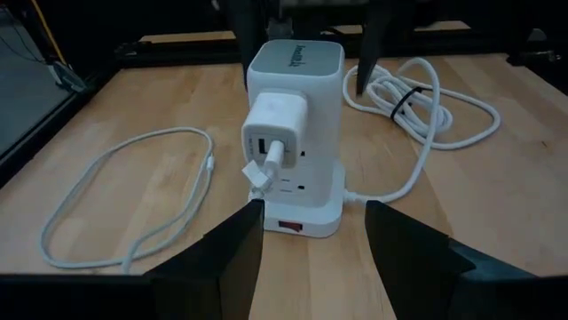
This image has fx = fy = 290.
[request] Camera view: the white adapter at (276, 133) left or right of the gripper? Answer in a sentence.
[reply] Measured against the claw, the white adapter at (276, 133) lies left.
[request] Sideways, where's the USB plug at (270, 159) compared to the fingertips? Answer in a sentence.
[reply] Relative to the jaws, the side-to-side position of the USB plug at (270, 159) is 1.8 cm to the left.
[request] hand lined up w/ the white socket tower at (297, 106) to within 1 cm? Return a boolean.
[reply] false
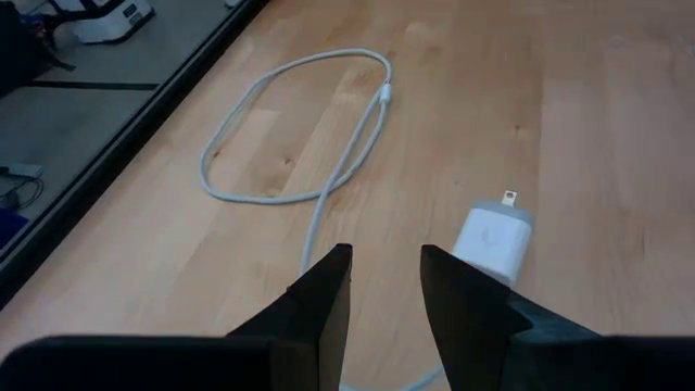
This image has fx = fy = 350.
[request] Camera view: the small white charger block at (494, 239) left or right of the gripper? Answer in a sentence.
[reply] Measured against the claw, the small white charger block at (494, 239) lies right.
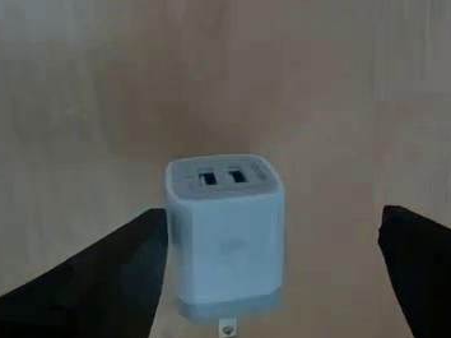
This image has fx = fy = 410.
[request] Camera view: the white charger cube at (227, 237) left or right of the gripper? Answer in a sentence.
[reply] Measured against the claw, the white charger cube at (227, 237) lies left.
